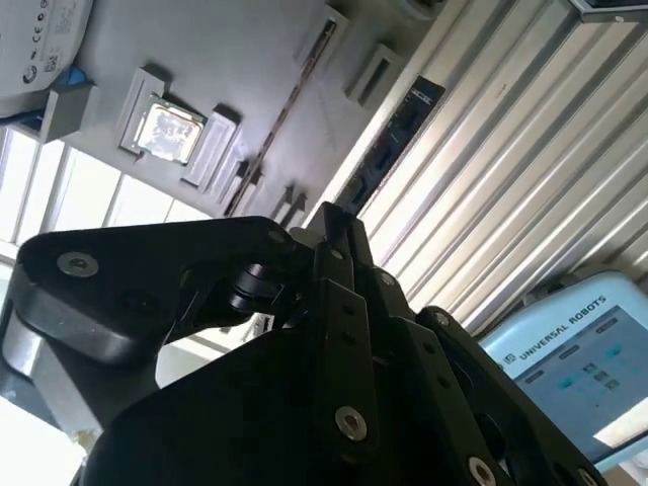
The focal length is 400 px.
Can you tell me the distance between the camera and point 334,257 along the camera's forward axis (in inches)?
4.36

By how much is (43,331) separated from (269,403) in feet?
0.130

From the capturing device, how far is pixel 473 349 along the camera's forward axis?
0.347ft

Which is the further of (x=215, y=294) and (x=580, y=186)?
(x=580, y=186)

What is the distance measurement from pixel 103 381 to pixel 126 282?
18 millimetres

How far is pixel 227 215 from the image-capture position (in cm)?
28.4

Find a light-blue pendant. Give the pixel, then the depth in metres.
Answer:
(567, 376), 0.346 metres

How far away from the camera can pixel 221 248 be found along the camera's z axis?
0.302 ft

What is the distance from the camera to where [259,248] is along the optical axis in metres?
0.100

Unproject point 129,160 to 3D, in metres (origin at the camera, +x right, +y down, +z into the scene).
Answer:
(-0.128, -0.054, 0.263)

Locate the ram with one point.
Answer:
[292,99]

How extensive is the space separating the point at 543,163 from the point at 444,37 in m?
0.114

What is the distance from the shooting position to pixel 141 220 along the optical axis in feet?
0.976

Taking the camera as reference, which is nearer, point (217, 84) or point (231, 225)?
point (231, 225)

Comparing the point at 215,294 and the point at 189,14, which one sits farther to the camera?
the point at 189,14

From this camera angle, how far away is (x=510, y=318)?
32.2 cm

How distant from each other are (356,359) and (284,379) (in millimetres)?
14

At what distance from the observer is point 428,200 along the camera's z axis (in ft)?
0.969

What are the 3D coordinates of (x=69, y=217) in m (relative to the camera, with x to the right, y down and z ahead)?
(-0.189, -0.019, 0.296)
